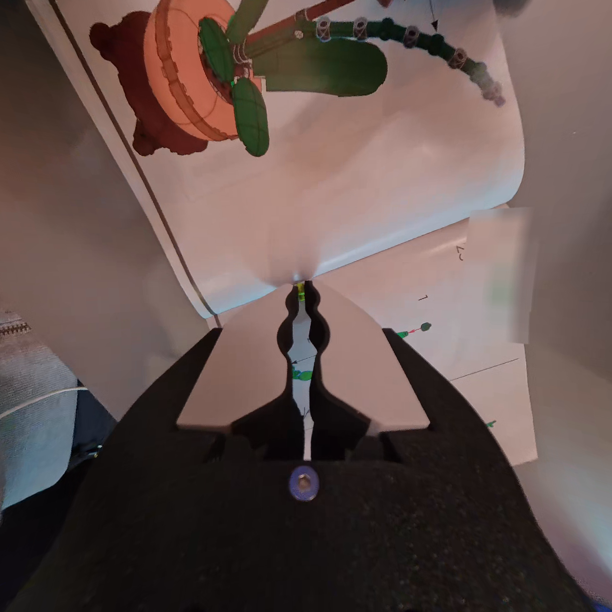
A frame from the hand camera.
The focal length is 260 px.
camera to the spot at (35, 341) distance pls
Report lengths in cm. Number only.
20.7
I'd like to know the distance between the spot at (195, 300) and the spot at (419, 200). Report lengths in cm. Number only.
13.0
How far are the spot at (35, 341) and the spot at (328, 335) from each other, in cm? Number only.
25.5
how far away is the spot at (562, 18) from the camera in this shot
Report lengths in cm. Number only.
11.1
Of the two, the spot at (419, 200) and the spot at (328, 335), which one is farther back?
spot at (419, 200)
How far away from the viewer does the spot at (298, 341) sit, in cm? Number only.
15.5
